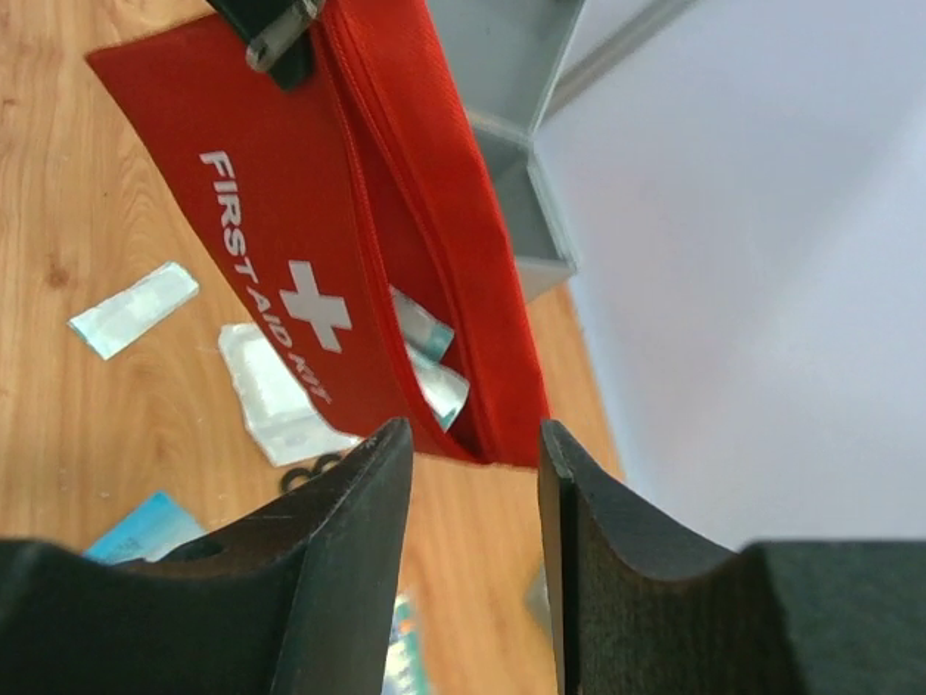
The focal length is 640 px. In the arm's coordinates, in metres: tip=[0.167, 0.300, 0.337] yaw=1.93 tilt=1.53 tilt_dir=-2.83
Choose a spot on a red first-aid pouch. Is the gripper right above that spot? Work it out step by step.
Red first-aid pouch: pixel (328, 180)
Going straight down, the gripper lands at: (49, 640)
Error right in the picture ≈ -0.033 m, after correcting for the viewing angle (in raw pixels, the point is right of the landing spot)
Error up in the picture ≈ 0.097 m
Picture right, in the arm's axes = (cos(yaw), sin(yaw)) = (cos(1.93), sin(1.93)) = (-0.352, 0.936)
Picture up, in the arm's axes = (-sin(yaw), cos(yaw)) = (-0.936, -0.352)
Move = error right × picture right + error up × picture up = -0.033 × (-0.352, 0.936) + 0.097 × (-0.936, -0.352) = (-0.079, -0.065) m
Target = tip + move = (0.167, 0.300) + (-0.079, -0.065) = (0.088, 0.235) m
Distance to move = √((-0.079)² + (-0.065)²) = 0.102 m
Lined up (within 0.02 m)? 0.102 ≥ 0.02, so no
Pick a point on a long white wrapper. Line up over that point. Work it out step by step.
Long white wrapper: pixel (111, 325)
Going straight down, the gripper lands at: (49, 640)
Error right in the picture ≈ -0.036 m, after correcting for the viewing angle (in raw pixels, the point is right of the landing spot)
Error up in the picture ≈ 0.185 m
Picture right, in the arm's axes = (cos(yaw), sin(yaw)) = (cos(1.93), sin(1.93)) = (-0.352, 0.936)
Picture up, in the arm's axes = (-sin(yaw), cos(yaw)) = (-0.936, -0.352)
Move = error right × picture right + error up × picture up = -0.036 × (-0.352, 0.936) + 0.185 × (-0.936, -0.352) = (-0.160, -0.099) m
Target = tip + move = (0.167, 0.300) + (-0.160, -0.099) = (0.007, 0.201) m
Distance to move = √((-0.160)² + (-0.099)²) = 0.188 m
Already lined up (within 0.02 m)? 0.188 ≥ 0.02, so no
